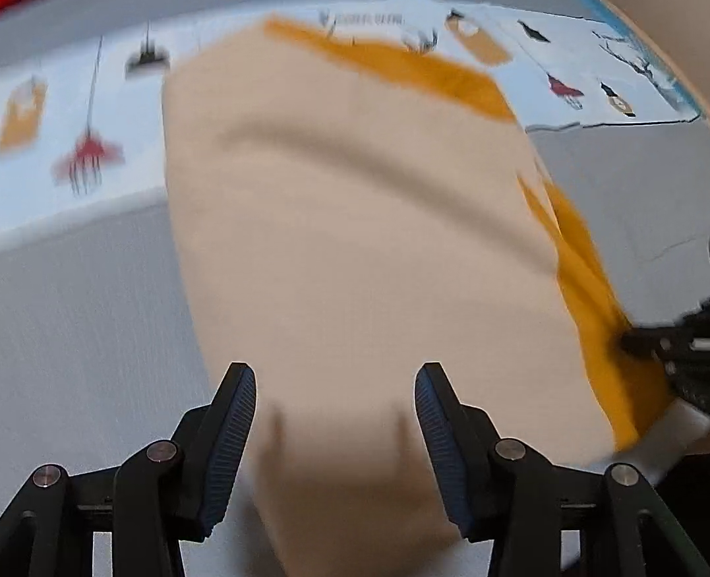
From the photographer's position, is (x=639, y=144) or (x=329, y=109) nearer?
(x=329, y=109)

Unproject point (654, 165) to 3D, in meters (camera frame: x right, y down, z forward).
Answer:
(0.436, -0.168, 0.447)

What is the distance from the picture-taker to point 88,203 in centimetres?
28.8

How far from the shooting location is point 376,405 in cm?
20.1

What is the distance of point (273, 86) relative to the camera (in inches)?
9.77

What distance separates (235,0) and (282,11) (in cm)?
7.9

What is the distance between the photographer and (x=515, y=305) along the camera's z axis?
9.26 inches

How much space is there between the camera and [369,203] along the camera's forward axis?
0.240m

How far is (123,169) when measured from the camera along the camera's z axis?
30.7 centimetres

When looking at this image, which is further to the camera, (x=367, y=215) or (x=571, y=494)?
(x=367, y=215)

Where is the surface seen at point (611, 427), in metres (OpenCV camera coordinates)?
(0.163, 0.090, 0.210)

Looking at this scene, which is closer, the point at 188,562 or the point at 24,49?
the point at 188,562

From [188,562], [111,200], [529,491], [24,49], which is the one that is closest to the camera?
[529,491]

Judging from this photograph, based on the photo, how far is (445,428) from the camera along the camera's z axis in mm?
92

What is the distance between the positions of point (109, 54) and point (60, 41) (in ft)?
0.394

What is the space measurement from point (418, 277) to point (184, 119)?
0.185 metres

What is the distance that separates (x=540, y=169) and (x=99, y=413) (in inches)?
14.87

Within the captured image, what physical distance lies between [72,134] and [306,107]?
0.265 metres

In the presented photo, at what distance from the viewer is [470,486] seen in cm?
7.3

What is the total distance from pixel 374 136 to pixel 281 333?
0.138 m

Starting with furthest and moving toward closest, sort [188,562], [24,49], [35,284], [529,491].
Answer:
[24,49]
[35,284]
[188,562]
[529,491]

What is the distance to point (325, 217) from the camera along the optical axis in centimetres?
23.1

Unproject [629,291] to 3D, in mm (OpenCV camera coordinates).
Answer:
(275, 7, 338)
